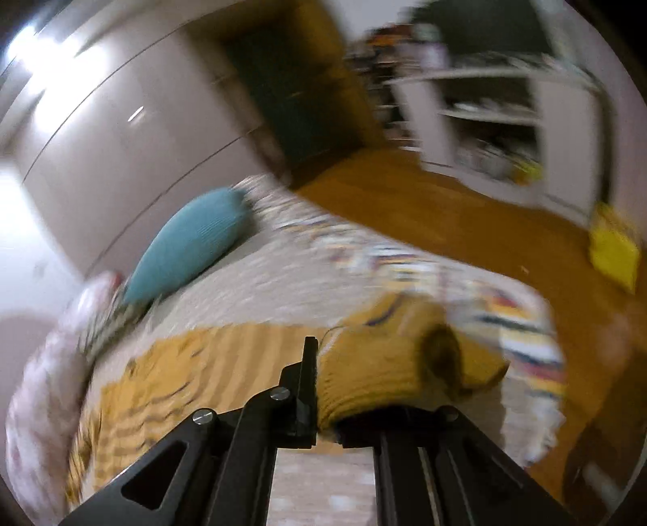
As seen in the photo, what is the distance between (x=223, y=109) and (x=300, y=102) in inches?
52.19

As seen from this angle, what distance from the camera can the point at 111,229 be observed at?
65.82 inches

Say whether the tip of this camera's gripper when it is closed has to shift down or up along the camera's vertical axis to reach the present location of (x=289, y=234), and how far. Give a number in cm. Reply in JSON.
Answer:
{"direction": "up", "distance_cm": 13.0}

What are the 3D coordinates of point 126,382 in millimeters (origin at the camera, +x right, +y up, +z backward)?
(-452, -242, -415)

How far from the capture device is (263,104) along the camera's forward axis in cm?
241.6

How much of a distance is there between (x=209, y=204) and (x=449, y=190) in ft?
4.406

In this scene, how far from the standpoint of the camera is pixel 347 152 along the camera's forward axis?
2662mm

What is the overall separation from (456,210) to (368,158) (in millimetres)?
1389

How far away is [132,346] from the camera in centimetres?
55.8

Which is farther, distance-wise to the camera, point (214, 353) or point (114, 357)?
point (114, 357)

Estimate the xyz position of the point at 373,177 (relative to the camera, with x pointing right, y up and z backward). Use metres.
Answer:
(0.435, 0.822, -1.874)

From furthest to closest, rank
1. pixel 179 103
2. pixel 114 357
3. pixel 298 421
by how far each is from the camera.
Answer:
pixel 179 103, pixel 114 357, pixel 298 421

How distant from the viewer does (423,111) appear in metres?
1.135

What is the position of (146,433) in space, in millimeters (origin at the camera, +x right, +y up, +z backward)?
(-280, -252, -272)

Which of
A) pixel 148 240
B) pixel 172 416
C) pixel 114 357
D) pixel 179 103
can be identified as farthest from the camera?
pixel 148 240

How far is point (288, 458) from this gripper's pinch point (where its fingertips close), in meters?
0.160

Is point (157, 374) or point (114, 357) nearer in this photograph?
point (157, 374)

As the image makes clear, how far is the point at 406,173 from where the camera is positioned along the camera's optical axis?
1.689 metres

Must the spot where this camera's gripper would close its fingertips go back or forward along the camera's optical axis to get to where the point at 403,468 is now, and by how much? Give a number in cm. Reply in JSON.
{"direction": "back", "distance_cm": 8.4}

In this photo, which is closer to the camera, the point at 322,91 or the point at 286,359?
the point at 286,359

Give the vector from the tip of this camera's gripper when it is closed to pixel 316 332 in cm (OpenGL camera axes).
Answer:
(-0.5, -2.7, -15.9)

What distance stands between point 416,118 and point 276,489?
1729 millimetres

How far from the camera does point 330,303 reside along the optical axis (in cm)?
31.6

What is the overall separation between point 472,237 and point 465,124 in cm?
78.1

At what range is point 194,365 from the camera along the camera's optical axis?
0.335 metres

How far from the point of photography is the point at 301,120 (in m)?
2.704

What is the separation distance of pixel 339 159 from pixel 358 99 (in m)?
0.747
